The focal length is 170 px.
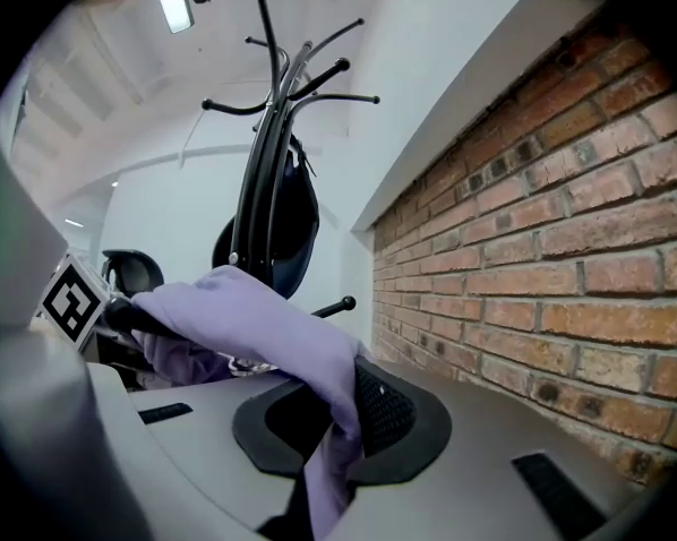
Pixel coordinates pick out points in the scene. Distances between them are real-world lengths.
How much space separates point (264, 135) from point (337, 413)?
1.010 ft

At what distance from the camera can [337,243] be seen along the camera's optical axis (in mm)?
1032

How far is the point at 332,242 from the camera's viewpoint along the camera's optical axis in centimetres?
113.9

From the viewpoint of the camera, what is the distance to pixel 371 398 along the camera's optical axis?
7.5 cm

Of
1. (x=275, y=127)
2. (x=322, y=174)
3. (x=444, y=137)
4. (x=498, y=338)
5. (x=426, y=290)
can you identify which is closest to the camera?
(x=275, y=127)

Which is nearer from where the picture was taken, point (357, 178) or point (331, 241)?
point (357, 178)

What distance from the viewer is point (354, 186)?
2.907 ft

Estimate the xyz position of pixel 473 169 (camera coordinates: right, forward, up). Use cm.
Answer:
(31.3, 30.1, 24.0)

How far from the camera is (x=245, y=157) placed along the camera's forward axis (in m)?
1.11

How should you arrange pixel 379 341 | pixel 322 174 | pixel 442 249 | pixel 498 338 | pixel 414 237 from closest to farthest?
1. pixel 498 338
2. pixel 442 249
3. pixel 414 237
4. pixel 379 341
5. pixel 322 174

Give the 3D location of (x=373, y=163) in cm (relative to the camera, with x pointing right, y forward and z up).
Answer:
(13.1, 59.3, 41.4)

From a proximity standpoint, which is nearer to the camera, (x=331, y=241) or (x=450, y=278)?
(x=450, y=278)

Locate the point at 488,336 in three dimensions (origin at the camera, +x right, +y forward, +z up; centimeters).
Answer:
(30.0, 26.0, -13.2)

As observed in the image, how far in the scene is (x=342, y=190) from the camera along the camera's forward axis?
1.10 metres

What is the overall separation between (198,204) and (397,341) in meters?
1.54

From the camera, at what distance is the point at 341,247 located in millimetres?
1020

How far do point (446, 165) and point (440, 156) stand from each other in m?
0.04

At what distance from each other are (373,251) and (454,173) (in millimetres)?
676

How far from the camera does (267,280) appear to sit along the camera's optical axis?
0.633 feet

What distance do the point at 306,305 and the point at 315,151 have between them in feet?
3.69

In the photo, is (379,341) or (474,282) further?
(379,341)

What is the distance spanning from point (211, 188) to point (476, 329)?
1640 mm

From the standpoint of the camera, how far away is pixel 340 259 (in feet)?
3.31
